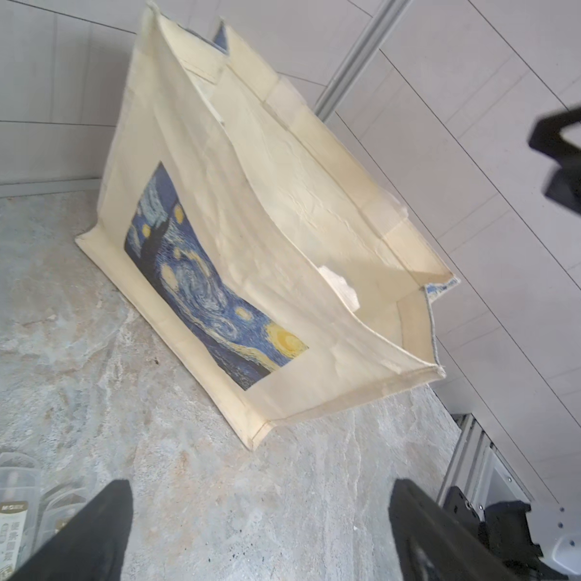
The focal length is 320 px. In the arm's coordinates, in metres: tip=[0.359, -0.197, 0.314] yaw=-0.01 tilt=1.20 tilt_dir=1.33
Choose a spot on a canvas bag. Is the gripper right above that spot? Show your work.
Canvas bag: pixel (249, 236)
Spot straight below the gripper: (97, 548)
Gap right in the image ~ 0.020 m
Gap up in the image ~ 0.170 m
Image right, in the arm's axes = (cos(yaw), sin(yaw)) = (cos(-0.01), sin(-0.01)) = (1.000, -0.010)
Image up, in the arm's axes = (-sin(yaw), cos(yaw)) = (0.010, 1.000)
Move = gap right * image right + gap up * image up = 0.020 * (1.000, -0.010) + 0.170 * (0.010, 1.000) = (0.022, 0.170) m
New position = tip + move = (0.359, -0.197) + (0.022, 0.170) = (0.381, -0.027) m
Length of the move = sqrt(0.022**2 + 0.170**2) = 0.171 m
Lined up (within 0.02 m)? 0.171 >= 0.02, so no
